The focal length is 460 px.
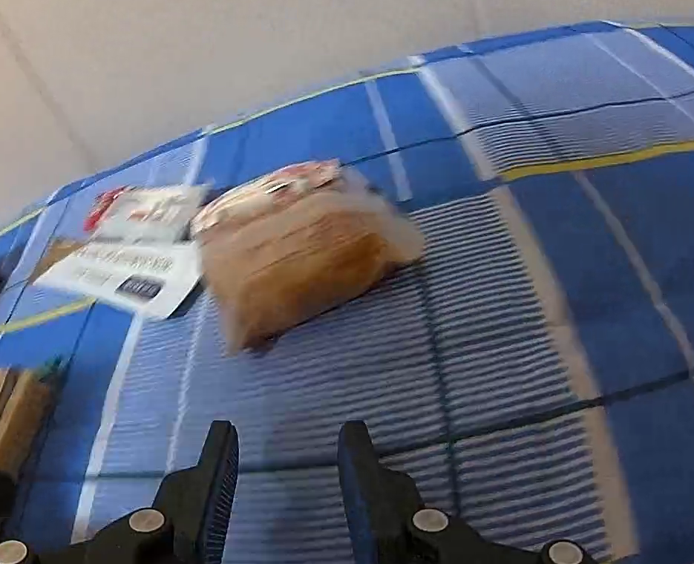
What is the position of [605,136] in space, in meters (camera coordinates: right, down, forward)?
(0.128, -0.072, 0.190)

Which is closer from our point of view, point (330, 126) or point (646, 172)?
point (646, 172)

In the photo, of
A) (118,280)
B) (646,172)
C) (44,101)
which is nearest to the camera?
(646,172)

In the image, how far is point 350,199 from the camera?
0.595 ft

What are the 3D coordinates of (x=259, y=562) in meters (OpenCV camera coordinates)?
(-0.022, 0.077, 0.106)

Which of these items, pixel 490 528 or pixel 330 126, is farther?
pixel 330 126

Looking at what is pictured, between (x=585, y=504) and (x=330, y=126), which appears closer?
(x=585, y=504)

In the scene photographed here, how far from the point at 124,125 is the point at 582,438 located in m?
0.430

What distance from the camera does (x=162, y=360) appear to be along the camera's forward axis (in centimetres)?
17.4

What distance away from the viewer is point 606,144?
18.5 cm

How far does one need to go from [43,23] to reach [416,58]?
0.324m

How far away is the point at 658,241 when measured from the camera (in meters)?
0.140

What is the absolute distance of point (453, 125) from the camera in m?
0.231

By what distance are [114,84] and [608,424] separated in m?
0.431

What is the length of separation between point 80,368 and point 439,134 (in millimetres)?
215

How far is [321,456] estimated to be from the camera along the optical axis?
125mm

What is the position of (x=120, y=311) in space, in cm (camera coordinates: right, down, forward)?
(-11.3, 1.4, 20.9)

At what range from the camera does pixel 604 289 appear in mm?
135

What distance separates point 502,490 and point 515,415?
0.022m

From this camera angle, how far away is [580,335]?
0.127 m

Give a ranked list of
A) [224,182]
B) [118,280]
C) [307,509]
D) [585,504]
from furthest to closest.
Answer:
[224,182] > [118,280] > [307,509] > [585,504]

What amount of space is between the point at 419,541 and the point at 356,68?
37.6 centimetres

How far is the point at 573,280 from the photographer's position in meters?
0.142
